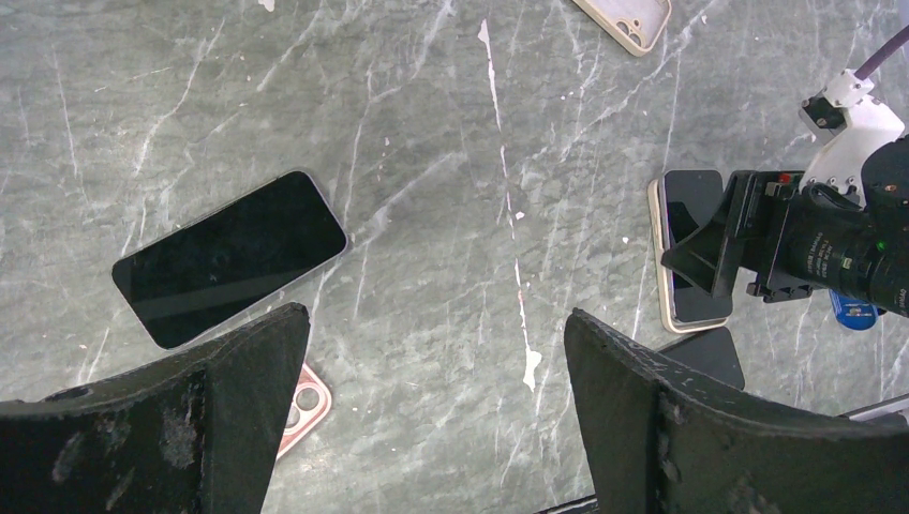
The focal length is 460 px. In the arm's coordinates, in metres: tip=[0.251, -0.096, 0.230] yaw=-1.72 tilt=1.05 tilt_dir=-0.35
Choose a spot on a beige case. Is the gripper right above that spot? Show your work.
Beige case: at (632, 20)
Going straight down, the gripper lands at: (351, 315)
Offset right in the image ≈ 0.261 m
Offset up in the image ≈ 0.294 m
Image right, in the arm's axes = (cos(yaw), sin(yaw)) = (cos(-1.72), sin(-1.72)) = (-0.149, -0.989)
Image up, in the arm's axes = (-sin(yaw), cos(yaw)) = (0.989, -0.149)
Move = offset right × image right + offset up × image up = 0.261 × (-0.149, -0.989) + 0.294 × (0.989, -0.149) = (0.252, -0.302) m
New position = tip + move = (0.251, -0.096) + (0.252, -0.302) = (0.503, -0.398) m
Distance to move = √(0.252² + (-0.302)²) = 0.393 m
Lined up (within 0.02 m)? 0.393 ≥ 0.02, so no
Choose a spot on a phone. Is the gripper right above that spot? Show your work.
Phone: at (235, 256)
Going straight down, the gripper lands at: (351, 315)
Offset right in the image ≈ -0.084 m
Offset up in the image ≈ 0.040 m
Image right, in the arm's axes = (cos(yaw), sin(yaw)) = (cos(-1.72), sin(-1.72)) = (-0.149, -0.989)
Image up, in the arm's axes = (-sin(yaw), cos(yaw)) = (0.989, -0.149)
Move = offset right × image right + offset up × image up = -0.084 × (-0.149, -0.989) + 0.040 × (0.989, -0.149) = (0.052, 0.077) m
New position = tip + move = (0.251, -0.096) + (0.052, 0.077) = (0.303, -0.019) m
Distance to move = √(0.052² + 0.077²) = 0.093 m
Lined up (within 0.02 m)? 0.093 ≥ 0.02, so no
